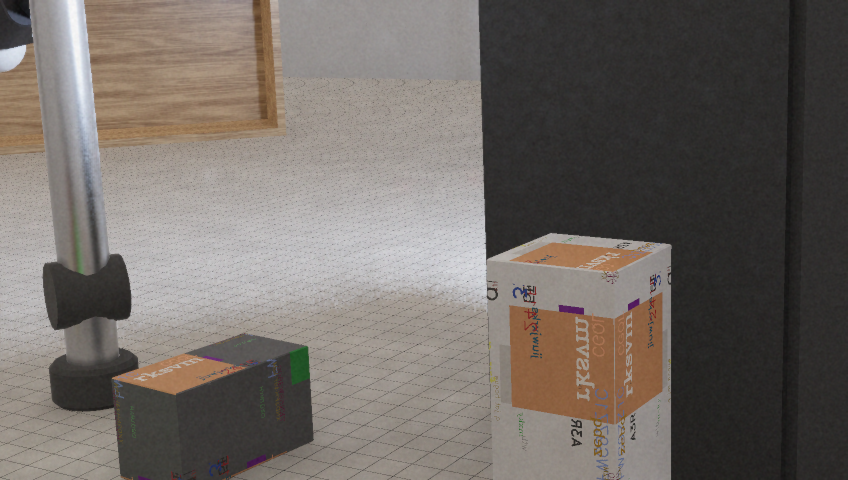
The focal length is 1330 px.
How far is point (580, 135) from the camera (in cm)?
88.9
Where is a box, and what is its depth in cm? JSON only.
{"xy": [213, 410], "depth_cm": 91.5}
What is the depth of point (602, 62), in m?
0.856
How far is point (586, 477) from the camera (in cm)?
68.8
